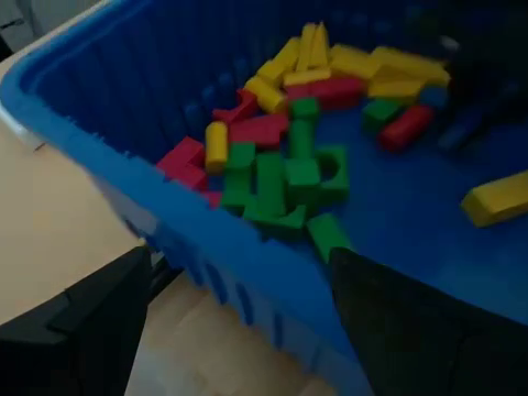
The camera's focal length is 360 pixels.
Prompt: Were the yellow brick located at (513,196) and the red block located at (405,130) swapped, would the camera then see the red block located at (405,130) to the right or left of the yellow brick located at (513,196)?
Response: Right

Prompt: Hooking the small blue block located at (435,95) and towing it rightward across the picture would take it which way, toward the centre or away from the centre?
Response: Away from the centre

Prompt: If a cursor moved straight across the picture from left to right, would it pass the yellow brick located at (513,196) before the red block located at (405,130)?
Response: No

